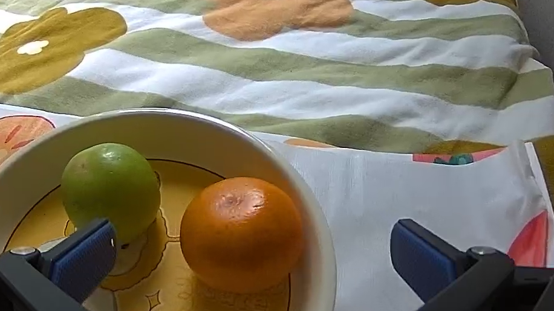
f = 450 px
Q1. If the orange located at 242,232 were spun around to face directly away from the green fruit located at 107,180, which side of the picture would it be facing, right or left?
A1. right

Q2. Say someone nudges the cartoon-printed bowl located at 151,295 straight toward the middle of the picture. Would it slide left or right?
A2. right

Q3. If you cropped inward from the right edge of this photo, which would be cut off first, the orange located at 242,232 or the green fruit located at 107,180?
A3. the orange

Q4. Hit the cartoon-printed bowl located at 151,295 from its right side, as seen in the image: would it move toward the picture's middle?
A4. no

